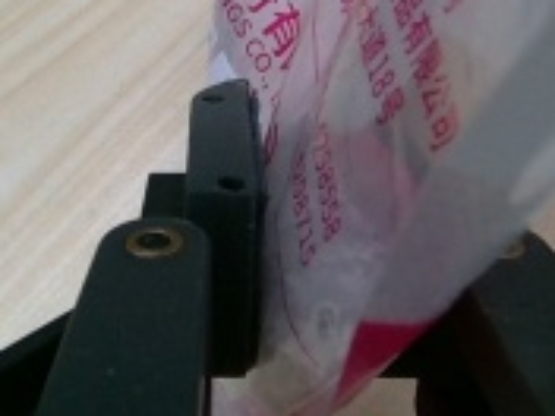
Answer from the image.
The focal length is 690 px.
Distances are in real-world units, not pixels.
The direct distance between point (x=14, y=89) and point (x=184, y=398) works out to 6 inches.
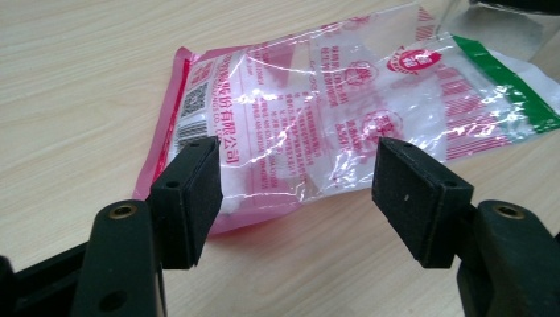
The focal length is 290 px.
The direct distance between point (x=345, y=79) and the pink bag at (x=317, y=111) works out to 1 inch.
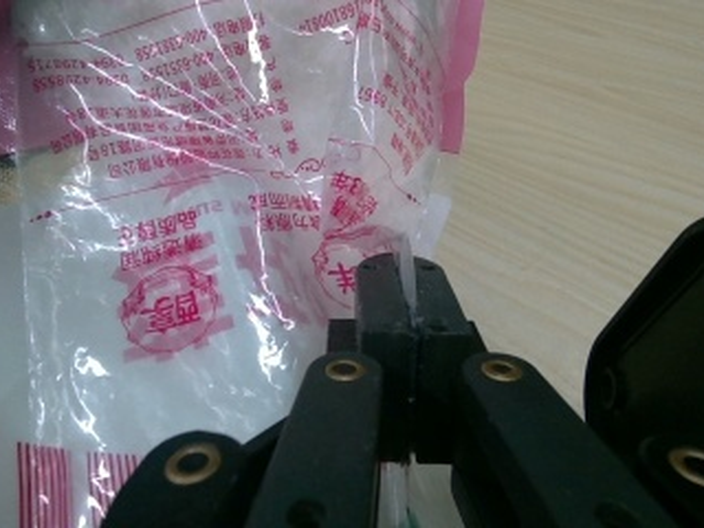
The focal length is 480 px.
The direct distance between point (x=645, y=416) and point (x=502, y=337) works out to 6 inches.
